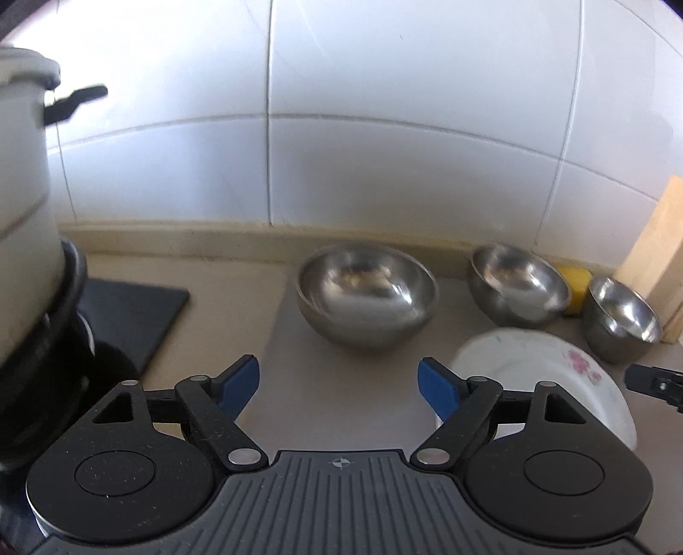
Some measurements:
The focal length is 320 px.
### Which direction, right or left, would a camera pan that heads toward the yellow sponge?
right

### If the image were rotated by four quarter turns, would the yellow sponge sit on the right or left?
right

